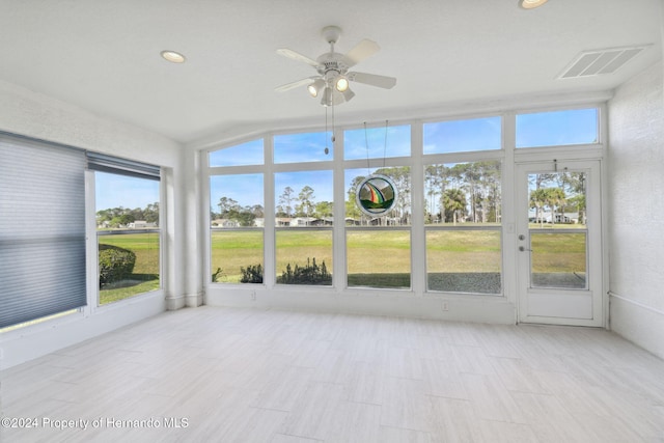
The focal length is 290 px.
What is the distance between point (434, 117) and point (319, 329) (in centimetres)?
328

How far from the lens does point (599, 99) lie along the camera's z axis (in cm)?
346

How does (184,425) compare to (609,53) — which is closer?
(184,425)

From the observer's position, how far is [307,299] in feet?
14.7

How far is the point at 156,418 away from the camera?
206 cm

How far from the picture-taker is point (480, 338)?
3.34 metres

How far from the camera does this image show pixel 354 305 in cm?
430

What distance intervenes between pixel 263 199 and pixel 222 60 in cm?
239

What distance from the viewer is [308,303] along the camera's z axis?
4.46 metres

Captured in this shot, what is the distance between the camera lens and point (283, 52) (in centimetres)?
199

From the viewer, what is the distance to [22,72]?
8.48 ft

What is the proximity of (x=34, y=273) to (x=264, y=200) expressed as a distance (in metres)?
2.77

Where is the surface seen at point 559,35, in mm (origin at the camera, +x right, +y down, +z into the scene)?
(1840, -1500, 2332)

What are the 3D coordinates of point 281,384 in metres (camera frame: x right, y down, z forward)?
(-0.43, 1.39, 2.47)

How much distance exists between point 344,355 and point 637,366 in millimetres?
2703

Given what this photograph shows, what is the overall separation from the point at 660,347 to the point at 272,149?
5129mm

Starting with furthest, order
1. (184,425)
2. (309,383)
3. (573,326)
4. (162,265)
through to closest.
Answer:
(162,265), (573,326), (309,383), (184,425)

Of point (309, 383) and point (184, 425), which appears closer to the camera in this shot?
point (184, 425)

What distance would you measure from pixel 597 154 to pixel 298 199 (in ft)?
13.1

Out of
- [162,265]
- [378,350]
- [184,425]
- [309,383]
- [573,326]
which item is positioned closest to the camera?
[184,425]

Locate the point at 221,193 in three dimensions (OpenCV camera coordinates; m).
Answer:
(-1.87, -0.47, 4.89)

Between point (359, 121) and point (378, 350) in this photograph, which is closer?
point (378, 350)

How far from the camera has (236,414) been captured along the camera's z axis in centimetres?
210
